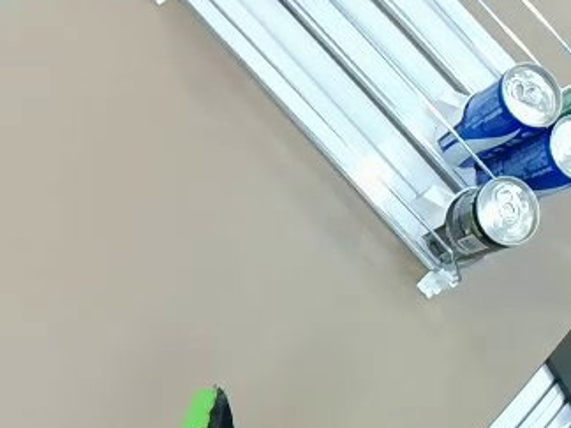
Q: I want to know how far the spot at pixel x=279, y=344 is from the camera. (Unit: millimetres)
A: 529
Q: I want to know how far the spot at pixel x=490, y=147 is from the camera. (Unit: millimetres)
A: 503
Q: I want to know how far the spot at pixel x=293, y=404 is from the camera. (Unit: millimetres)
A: 523
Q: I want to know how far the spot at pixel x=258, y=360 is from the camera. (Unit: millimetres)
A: 525
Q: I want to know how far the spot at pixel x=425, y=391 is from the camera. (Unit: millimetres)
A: 540
